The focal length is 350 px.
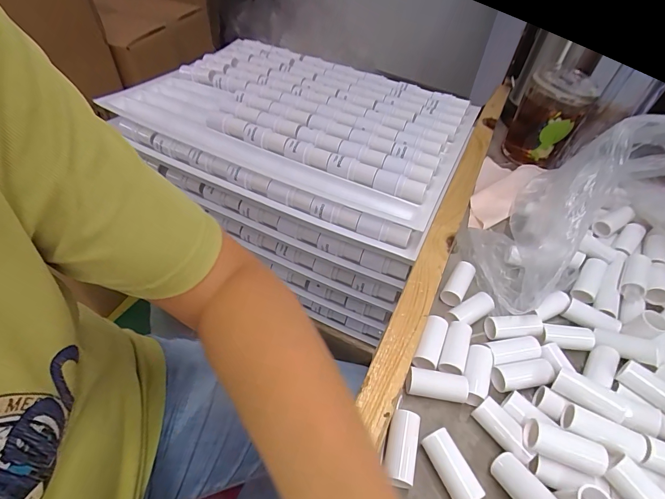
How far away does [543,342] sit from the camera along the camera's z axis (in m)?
0.313

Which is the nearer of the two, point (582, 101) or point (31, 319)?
point (31, 319)

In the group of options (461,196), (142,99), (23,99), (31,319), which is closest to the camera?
(23,99)

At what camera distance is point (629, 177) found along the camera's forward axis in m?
0.396

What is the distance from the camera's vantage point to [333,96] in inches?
19.96

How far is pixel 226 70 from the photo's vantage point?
535 millimetres

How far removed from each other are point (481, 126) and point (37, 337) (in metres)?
0.592

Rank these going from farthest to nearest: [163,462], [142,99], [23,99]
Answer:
[142,99]
[163,462]
[23,99]

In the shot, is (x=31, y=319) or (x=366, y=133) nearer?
(x=31, y=319)

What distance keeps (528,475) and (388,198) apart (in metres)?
0.268

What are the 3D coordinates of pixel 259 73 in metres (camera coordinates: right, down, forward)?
(-0.110, -0.268, 0.538)

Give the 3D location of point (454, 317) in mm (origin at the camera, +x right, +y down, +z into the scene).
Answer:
(112, 62, 322)

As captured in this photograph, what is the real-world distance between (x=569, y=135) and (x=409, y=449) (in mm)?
468

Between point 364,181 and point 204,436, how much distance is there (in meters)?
0.322

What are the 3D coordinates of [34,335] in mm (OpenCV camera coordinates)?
(-161, 47, 191)

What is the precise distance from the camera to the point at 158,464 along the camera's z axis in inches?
13.80

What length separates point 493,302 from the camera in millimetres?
333

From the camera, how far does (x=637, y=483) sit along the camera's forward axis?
0.223 metres

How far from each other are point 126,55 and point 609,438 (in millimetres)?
1071

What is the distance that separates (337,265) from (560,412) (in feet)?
0.878

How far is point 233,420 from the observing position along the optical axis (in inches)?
15.34

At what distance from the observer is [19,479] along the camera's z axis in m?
0.199

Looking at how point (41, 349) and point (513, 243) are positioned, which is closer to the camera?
point (41, 349)
